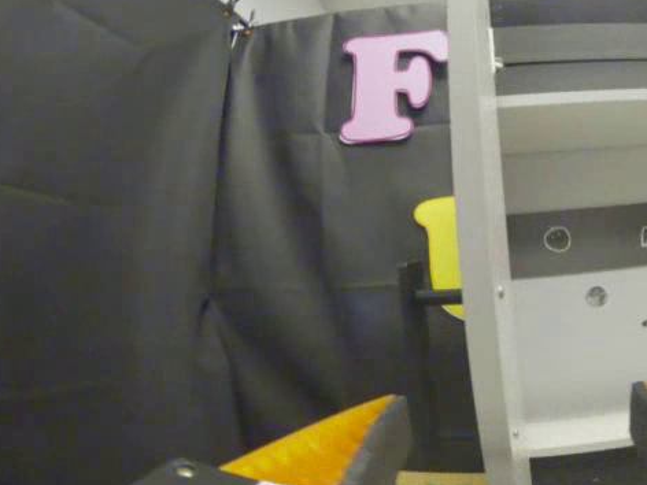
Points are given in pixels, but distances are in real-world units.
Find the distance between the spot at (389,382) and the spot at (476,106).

918 mm

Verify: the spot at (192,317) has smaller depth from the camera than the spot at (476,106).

No

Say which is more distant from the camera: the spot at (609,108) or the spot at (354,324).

The spot at (354,324)

